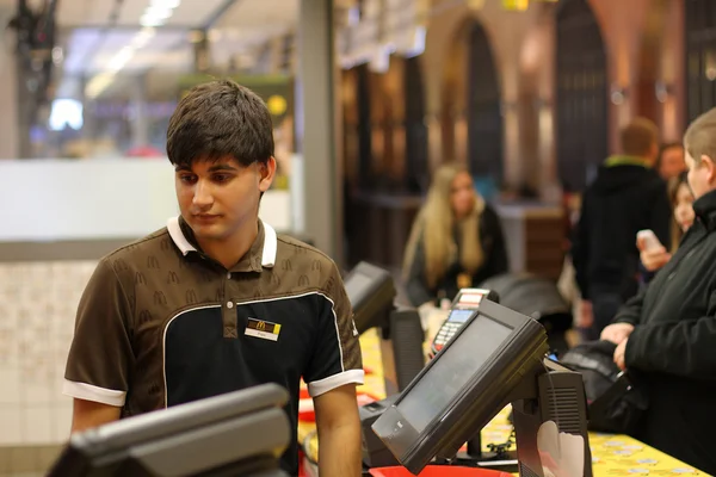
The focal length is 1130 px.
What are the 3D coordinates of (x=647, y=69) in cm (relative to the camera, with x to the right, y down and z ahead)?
(307, -179, 1196)

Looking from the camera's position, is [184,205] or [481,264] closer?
[184,205]

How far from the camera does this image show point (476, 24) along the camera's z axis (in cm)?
1677

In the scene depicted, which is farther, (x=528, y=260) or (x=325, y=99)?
(x=528, y=260)

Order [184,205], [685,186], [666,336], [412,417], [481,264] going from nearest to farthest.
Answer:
[184,205] < [412,417] < [666,336] < [685,186] < [481,264]

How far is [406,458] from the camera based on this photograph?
2.14m

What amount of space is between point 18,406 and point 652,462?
4.19 m

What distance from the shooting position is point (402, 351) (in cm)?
325

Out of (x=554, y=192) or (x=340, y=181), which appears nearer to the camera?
(x=340, y=181)

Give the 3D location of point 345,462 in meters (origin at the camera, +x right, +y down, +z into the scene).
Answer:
(-0.02, 0.40, 2.02)

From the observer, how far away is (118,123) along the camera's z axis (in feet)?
23.4

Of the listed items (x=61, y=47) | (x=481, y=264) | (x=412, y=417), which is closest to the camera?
(x=412, y=417)

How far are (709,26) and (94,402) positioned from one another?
10.0 metres

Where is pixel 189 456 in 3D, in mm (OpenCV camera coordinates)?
(-157, 203, 1052)

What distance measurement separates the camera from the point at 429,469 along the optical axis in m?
2.54

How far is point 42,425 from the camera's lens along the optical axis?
20.0 ft

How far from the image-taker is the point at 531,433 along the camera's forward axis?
2.21 meters

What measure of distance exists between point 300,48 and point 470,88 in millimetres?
11175

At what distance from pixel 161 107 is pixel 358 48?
141 inches

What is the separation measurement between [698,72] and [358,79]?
12199 mm

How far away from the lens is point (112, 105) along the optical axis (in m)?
7.31

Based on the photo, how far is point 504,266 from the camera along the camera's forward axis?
6141 mm

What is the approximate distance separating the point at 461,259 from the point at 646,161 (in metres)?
1.34
